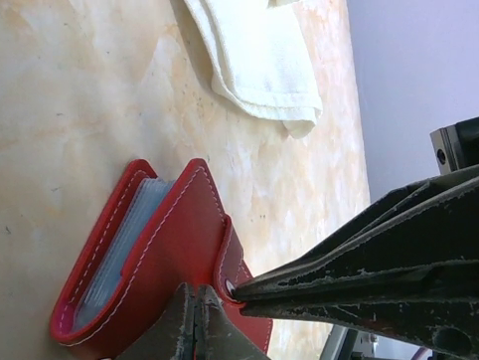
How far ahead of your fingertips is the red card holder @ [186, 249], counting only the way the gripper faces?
Approx. 1.2 cm

